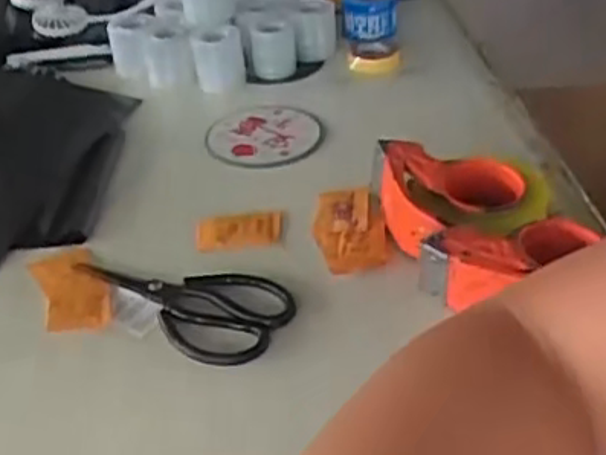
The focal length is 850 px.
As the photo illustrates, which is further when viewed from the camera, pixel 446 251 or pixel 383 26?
pixel 383 26

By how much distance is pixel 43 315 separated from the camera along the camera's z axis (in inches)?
30.69

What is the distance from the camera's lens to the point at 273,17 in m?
1.196

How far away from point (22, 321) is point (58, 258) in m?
0.103

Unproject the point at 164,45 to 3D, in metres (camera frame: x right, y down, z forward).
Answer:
(-0.186, -0.245, 1.156)

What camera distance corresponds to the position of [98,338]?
76.4cm

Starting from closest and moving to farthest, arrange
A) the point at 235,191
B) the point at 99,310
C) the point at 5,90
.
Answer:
the point at 99,310
the point at 235,191
the point at 5,90

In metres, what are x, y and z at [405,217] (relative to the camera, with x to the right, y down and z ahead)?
(0.096, -0.009, 0.799)

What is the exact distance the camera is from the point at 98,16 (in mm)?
1319

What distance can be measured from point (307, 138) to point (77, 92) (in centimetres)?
35.8

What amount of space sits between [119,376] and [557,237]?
0.391 meters

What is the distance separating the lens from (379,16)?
1227 millimetres

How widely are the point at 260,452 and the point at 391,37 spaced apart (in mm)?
733

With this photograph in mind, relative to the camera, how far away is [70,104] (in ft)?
3.760

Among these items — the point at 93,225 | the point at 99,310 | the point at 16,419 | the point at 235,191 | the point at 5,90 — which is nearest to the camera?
the point at 16,419

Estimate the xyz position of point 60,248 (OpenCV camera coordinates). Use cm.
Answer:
(-24.2, 2.0, 87.7)

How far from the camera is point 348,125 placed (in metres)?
1.066

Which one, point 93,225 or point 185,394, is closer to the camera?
point 185,394

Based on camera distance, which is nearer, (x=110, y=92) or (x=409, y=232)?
(x=409, y=232)

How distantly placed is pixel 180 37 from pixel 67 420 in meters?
0.655

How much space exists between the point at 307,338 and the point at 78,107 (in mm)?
564

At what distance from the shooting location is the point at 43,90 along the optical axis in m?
1.181

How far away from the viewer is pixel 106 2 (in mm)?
1386
